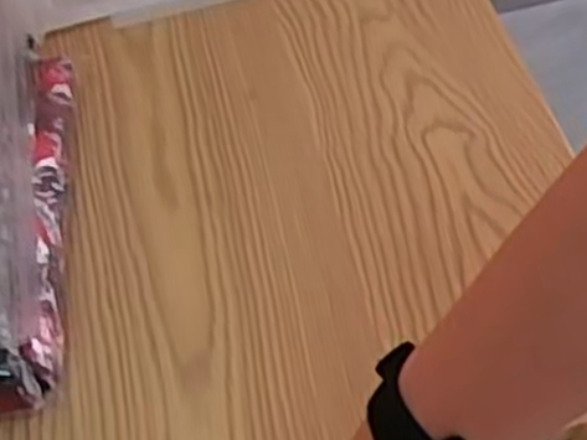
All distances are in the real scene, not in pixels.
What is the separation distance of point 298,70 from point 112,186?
0.549 ft

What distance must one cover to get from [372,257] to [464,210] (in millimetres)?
68

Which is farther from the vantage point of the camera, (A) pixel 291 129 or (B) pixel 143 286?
(A) pixel 291 129

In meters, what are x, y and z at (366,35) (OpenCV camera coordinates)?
(0.056, -0.141, 0.738)

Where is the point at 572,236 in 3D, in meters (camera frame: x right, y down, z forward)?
(0.105, 0.006, 0.363)

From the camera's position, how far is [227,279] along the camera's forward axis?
1.987 feet

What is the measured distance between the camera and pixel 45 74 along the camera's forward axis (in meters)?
0.678

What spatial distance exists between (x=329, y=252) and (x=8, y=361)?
201mm

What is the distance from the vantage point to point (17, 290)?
0.541 metres

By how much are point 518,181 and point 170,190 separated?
23.3 cm

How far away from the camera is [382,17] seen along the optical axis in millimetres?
761

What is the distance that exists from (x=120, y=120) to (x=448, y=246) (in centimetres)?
25.6

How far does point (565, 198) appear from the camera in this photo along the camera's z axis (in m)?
0.365

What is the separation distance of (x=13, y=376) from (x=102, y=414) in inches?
2.26

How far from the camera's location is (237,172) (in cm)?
67.2

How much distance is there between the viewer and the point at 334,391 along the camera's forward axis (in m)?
0.550

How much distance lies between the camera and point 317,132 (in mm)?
687

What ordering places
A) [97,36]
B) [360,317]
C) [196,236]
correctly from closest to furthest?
[360,317], [196,236], [97,36]

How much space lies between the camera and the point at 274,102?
2.337 feet

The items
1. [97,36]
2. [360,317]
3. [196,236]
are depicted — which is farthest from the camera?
[97,36]

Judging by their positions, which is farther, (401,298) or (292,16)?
(292,16)

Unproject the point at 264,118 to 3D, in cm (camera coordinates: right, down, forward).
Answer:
(-2.1, -7.4, 70.8)

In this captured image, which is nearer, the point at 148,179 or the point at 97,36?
the point at 148,179
